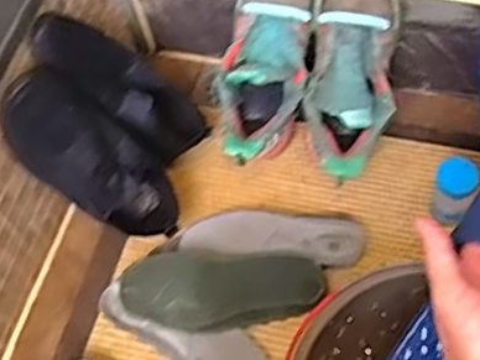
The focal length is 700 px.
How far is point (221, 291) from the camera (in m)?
0.82
